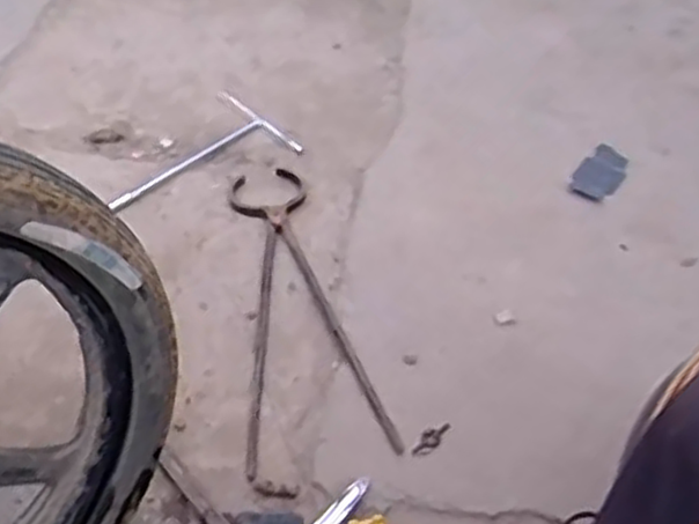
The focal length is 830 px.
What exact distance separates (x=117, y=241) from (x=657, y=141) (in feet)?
2.97

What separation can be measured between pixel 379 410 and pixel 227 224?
355mm

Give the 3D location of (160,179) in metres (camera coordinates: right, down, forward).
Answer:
(-0.267, -0.116, 1.153)

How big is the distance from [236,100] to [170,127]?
0.11m

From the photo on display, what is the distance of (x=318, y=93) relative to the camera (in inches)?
51.59

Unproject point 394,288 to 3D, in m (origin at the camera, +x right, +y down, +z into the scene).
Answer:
(0.056, 0.034, 1.087)

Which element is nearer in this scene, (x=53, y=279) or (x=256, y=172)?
(x=53, y=279)

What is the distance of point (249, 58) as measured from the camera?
1367 millimetres

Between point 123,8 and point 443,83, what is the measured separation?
1.935 feet

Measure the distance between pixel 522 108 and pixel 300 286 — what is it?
50.3 cm

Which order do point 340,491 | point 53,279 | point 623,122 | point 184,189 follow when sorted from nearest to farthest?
point 53,279 < point 340,491 < point 184,189 < point 623,122

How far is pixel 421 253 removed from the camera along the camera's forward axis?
1139 millimetres

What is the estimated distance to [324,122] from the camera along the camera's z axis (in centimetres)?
128.1

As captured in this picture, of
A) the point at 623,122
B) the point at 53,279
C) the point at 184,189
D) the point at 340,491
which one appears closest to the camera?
the point at 53,279

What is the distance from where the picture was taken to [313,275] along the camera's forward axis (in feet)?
3.55

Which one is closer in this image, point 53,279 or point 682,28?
point 53,279

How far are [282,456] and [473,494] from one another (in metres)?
0.20

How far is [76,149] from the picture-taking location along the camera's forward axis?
1178mm

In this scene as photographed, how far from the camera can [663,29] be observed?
1.45m

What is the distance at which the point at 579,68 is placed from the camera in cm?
137.2

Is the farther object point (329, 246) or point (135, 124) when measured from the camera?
point (135, 124)

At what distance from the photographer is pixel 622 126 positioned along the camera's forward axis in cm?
128.8

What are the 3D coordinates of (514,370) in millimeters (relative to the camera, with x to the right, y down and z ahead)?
(190, 126, 1000)
